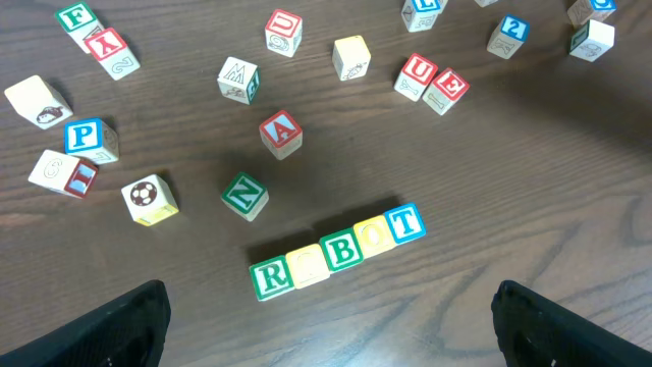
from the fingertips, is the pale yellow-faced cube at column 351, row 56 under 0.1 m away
No
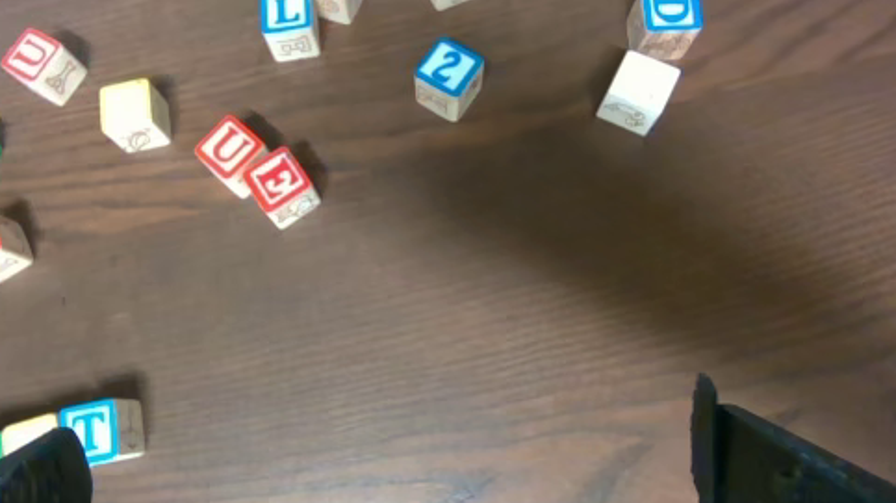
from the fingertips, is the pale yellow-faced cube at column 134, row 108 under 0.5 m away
Yes
